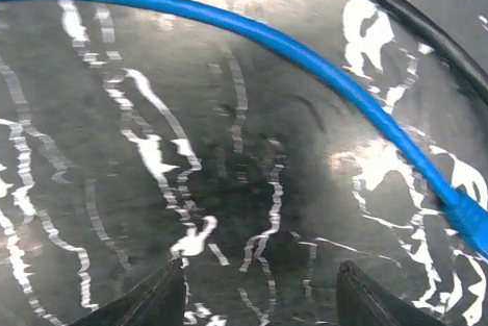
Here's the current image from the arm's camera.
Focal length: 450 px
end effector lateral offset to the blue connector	Right: 9.2 cm
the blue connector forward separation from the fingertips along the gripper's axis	2.7 cm
